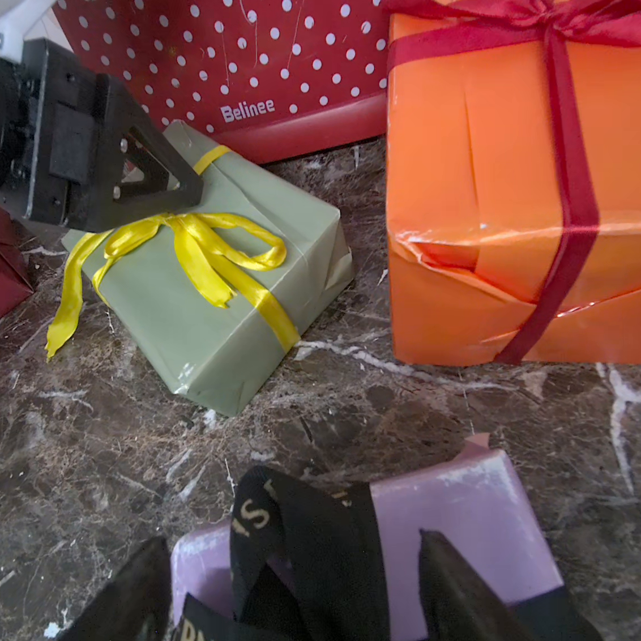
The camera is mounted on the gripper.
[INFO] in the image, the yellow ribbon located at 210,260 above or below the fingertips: Above.
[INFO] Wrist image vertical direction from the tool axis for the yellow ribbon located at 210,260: Up.
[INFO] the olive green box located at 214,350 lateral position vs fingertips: Left by 43 millimeters.
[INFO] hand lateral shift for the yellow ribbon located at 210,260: Left by 48 millimeters.
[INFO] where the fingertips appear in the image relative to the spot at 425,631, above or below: Above.
